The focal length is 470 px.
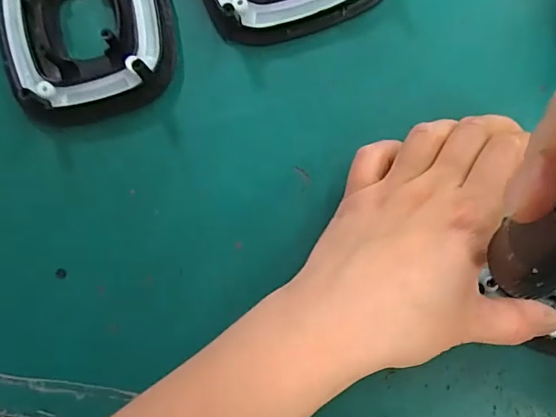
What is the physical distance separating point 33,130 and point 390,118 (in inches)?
7.85

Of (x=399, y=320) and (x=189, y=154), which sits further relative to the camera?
(x=189, y=154)

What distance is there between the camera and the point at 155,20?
293 mm

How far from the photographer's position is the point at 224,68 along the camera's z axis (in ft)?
0.938

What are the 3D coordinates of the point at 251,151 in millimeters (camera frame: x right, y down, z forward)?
(-12, -30, 273)

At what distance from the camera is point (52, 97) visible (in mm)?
289

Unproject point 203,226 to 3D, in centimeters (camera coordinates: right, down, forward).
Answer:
(-3.8, 1.1, 26.8)

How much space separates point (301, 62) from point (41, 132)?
150 mm

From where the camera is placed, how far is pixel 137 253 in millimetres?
275

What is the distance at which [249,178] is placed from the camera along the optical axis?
0.270 metres

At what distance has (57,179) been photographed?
292mm

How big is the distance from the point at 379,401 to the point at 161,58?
0.719 feet

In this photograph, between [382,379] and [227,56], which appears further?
[227,56]

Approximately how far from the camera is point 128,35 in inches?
11.37

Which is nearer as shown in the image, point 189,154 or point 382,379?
point 382,379

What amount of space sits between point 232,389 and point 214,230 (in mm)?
102

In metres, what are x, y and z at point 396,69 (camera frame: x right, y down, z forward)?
(0.068, -0.076, 0.268)

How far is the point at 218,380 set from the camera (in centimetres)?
18.8

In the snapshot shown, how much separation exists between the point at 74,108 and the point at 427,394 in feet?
0.811

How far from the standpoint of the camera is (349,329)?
0.581 ft

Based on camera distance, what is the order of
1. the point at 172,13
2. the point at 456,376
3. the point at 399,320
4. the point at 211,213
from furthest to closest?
the point at 172,13 > the point at 211,213 > the point at 456,376 > the point at 399,320

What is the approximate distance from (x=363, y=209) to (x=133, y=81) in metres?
0.151

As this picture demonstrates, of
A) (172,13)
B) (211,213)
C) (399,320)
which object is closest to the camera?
(399,320)
